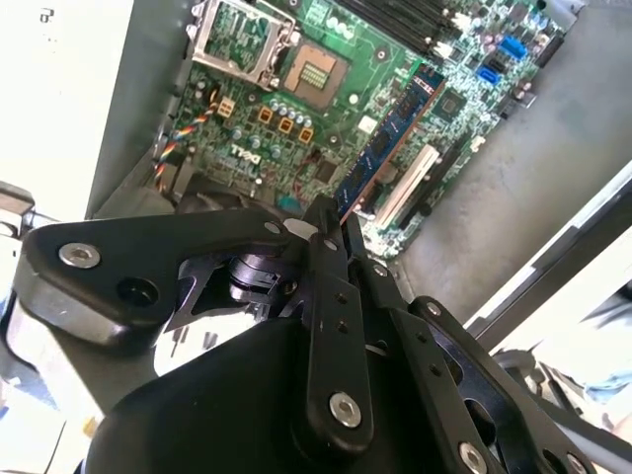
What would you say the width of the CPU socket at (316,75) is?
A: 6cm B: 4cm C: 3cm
B
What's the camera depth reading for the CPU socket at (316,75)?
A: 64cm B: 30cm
B
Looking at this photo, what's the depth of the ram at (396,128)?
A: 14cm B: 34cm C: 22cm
A
